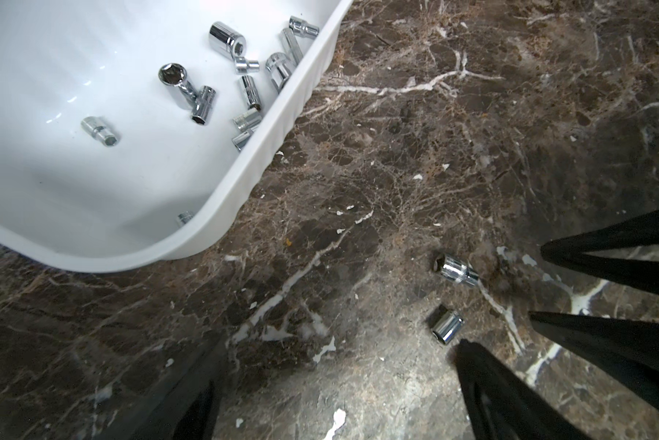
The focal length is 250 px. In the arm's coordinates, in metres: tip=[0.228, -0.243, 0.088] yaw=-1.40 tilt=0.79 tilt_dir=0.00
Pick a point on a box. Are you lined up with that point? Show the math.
Box: pixel (114, 182)
Going straight down, the gripper lands at: (326, 328)
Gap right in the picture ≈ -0.145 m
Gap up in the picture ≈ 0.088 m
Picture right, in the arm's axes = (cos(yaw), sin(yaw)) = (cos(-1.40), sin(-1.40)) = (0.170, -0.985)
Picture up, in the arm's axes = (-sin(yaw), cos(yaw)) = (0.985, 0.170)
Move = gap right × picture right + gap up × picture up = -0.145 × (0.170, -0.985) + 0.088 × (0.985, 0.170) = (0.062, 0.158) m
Target = tip + move = (0.228, -0.243) + (0.062, 0.158) = (0.290, -0.085) m
Length of the move = √(0.062² + 0.158²) = 0.170 m
Lined up (within 0.02 m)? 0.170 ≥ 0.02, so no
